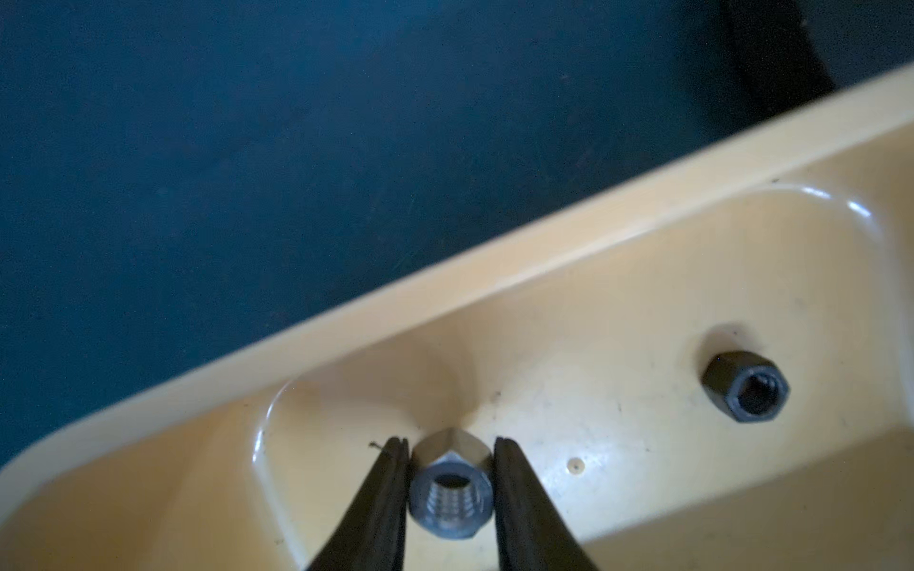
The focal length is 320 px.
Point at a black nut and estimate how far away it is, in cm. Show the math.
Position in the image: (745, 386)
Edges: (724, 413), (765, 358)
Span in pixels = sqrt((765 - 724)**2 + (413 - 358)**2) = 69 px
Physical span ~ 2.0 cm
Distance = focal length * physical span / span in pixels = 320 * 2.0 / 69 = 9.3 cm
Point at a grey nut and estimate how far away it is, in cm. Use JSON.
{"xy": [451, 499], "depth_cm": 8.5}
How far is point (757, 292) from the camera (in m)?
0.099
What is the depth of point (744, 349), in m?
0.102
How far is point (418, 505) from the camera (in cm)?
8.4
